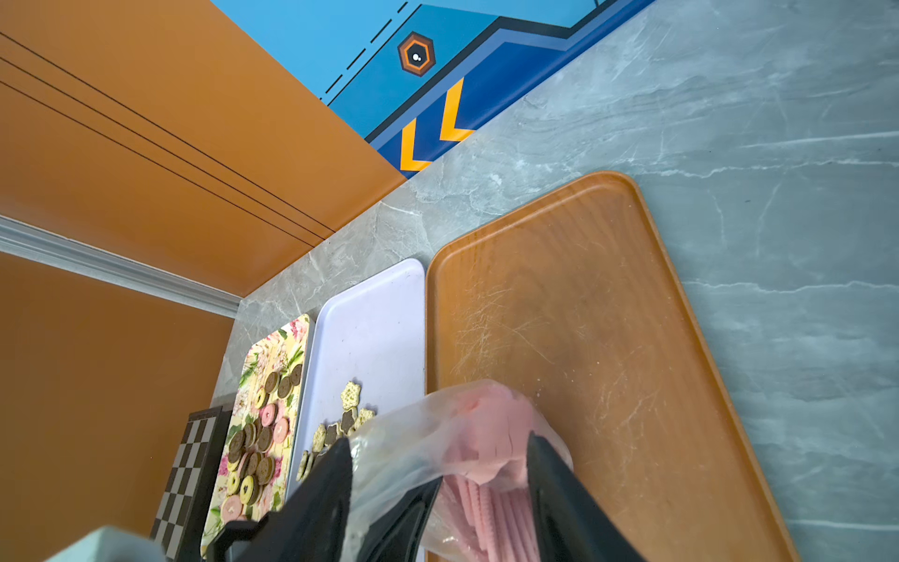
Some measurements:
Question: How far away is the ziploc bag seen at (x=451, y=446) from the hand's fingertips (cm)? Leave out the unit.
Answer: 5.4

Question: Lateral offset, tool tip to the brown tray seen at (x=560, y=313) (cm)? Leave out the unit. Positive means left.
Answer: -9.9

Question: how far do I still have to push forward to be even with the brown tray seen at (x=560, y=313)
[cm] Leave out the unit.
Answer: 16.0

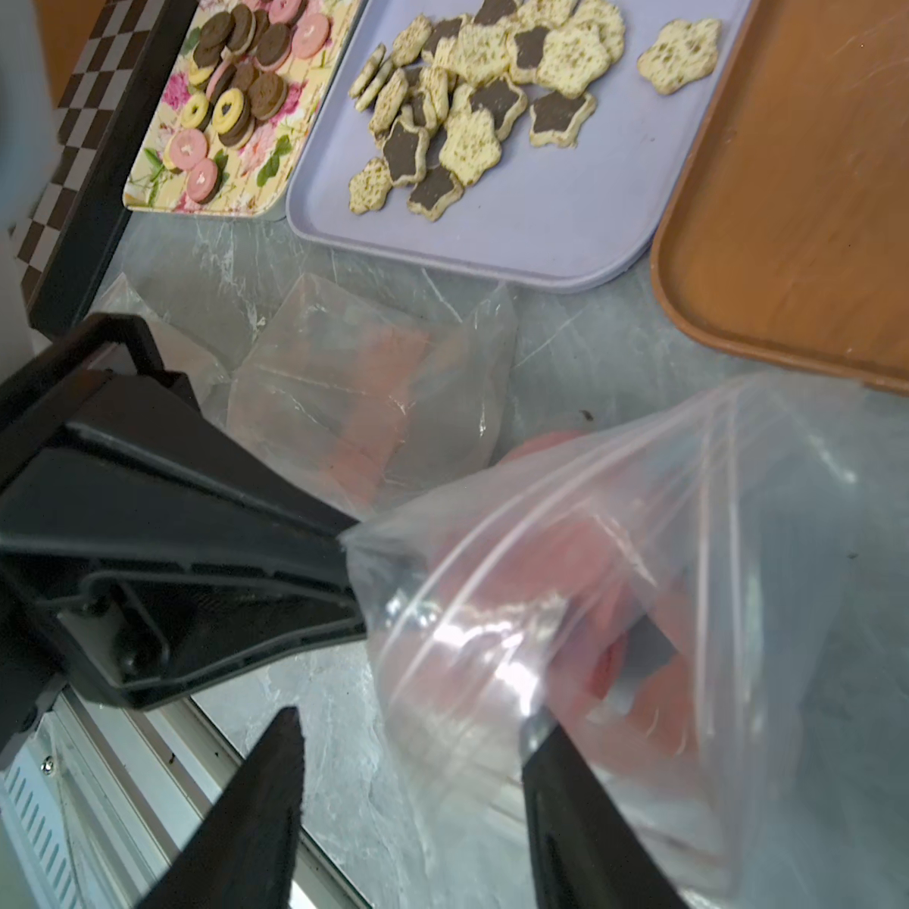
Question: How far away is the lilac tray seen at (x=557, y=219) from the hand's fingertips (cm)? Leave out the unit.
Answer: 20.5

Question: Lateral offset, tool tip to the floral tray seen at (x=258, y=165) (cm)? Leave out the unit. Use signs: + is left.
Answer: 11.1

Question: how far do I still have to push forward to be even with the floral tray seen at (x=258, y=165)
[cm] Leave out the unit.
Answer: 33.7

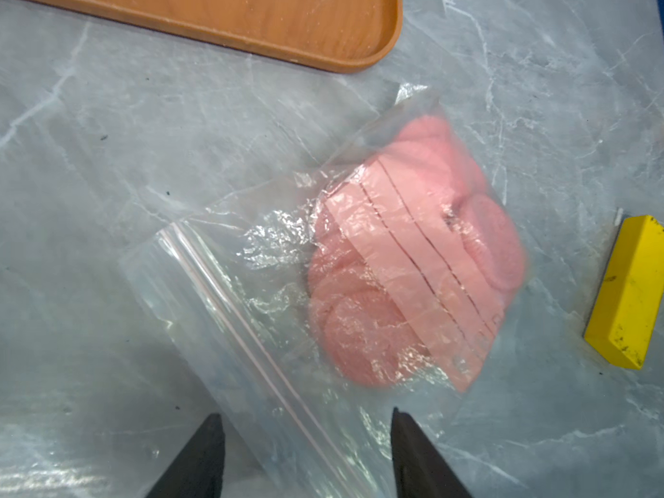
Question: How far away is the bare brown tray seen at (x=317, y=15) from the hand's fingertips (cm)? Leave out the unit.
Answer: 18.0

Question: Lateral offset, tool tip to the ziploc bag seen at (x=330, y=292) (cm)? Leave out the unit. Positive means left.
Answer: -0.8

Question: how far do I still have to push forward to be even with the ziploc bag seen at (x=330, y=292)
[cm] Leave out the unit.
Answer: 4.7

